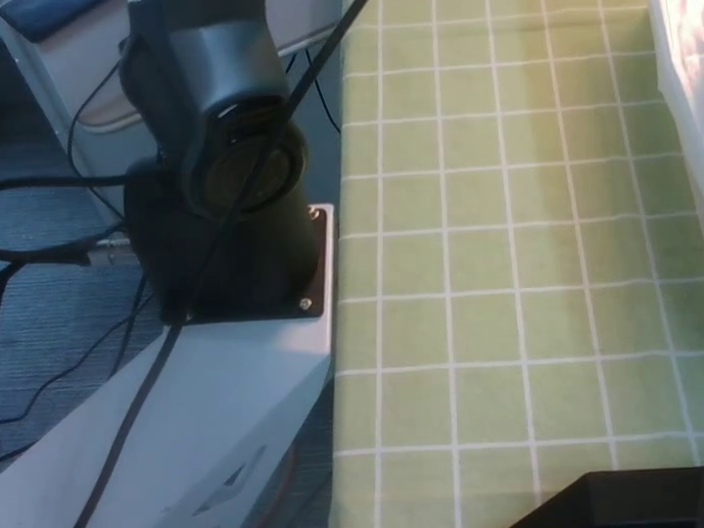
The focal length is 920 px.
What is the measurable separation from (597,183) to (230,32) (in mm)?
241

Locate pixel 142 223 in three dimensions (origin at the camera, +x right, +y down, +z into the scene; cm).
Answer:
(-10.1, -2.0, 46.2)

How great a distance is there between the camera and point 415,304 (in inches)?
20.23

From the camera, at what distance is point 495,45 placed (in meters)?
0.63

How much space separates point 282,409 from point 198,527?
3.39 inches

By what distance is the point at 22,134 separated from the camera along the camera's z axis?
68.69 inches

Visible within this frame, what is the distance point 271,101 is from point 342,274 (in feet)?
0.46

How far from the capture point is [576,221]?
529 mm

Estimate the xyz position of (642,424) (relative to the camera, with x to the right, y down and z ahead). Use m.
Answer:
(0.143, 0.079, 0.447)

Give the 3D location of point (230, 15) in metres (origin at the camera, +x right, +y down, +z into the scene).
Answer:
(-0.053, -0.109, 0.416)

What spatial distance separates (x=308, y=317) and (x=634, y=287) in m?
0.18

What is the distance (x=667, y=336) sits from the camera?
0.47 metres

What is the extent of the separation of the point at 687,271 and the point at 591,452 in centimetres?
12.3

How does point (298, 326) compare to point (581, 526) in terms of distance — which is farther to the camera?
point (298, 326)

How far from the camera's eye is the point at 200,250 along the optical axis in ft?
1.56

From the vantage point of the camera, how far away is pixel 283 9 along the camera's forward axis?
78.7 centimetres

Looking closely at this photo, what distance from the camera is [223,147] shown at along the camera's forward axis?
0.42 meters

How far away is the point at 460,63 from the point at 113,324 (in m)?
0.96

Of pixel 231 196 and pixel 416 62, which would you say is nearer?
pixel 231 196

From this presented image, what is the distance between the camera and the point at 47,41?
819 millimetres
